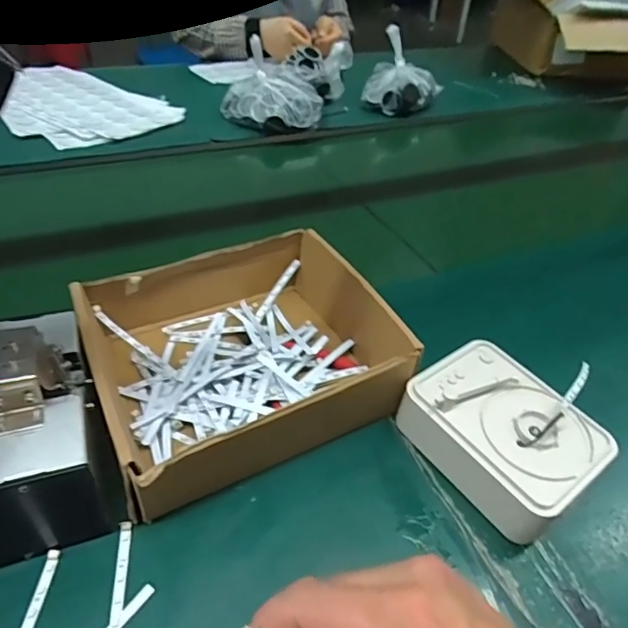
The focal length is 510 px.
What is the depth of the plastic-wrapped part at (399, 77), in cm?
93.0
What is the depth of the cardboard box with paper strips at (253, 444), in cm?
39.7
